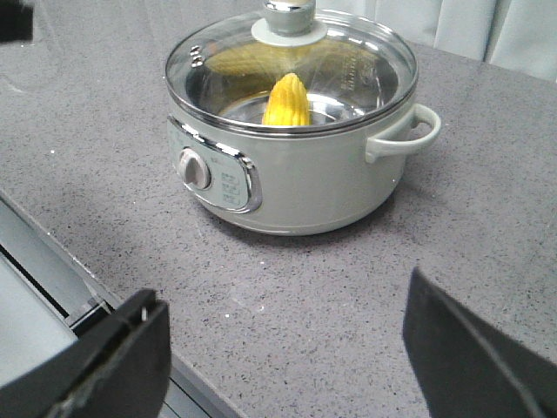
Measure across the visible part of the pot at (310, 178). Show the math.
True size ≈ 23.5 cm
Opposite edges: (176, 169), (415, 65)
Size in pixels = √((415 − 176)² + (169 − 65)²) = 261 px
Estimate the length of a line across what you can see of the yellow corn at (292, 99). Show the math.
True size ≈ 4.1 cm
Opposite edges: (269, 99), (307, 99)
Size in pixels = 307 − 269 = 38 px
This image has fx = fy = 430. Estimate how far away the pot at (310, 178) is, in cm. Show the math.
Depth = focal length × true size ÷ size in pixels = 430 × 23.5 ÷ 261 = 38.7 cm
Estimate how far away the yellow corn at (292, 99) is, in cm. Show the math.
Depth = focal length × true size ÷ size in pixels = 430 × 4.1 ÷ 38 = 46.4 cm
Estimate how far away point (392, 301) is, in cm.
37.5
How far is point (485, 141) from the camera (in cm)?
53.8
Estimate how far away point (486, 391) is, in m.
0.074
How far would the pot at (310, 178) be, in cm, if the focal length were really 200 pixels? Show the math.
Depth = focal length × true size ÷ size in pixels = 200 × 23.5 ÷ 261 = 18.0 cm
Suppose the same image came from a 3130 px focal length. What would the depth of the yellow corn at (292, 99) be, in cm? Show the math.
Depth = focal length × true size ÷ size in pixels = 3130 × 4.1 ÷ 38 = 337.7 cm
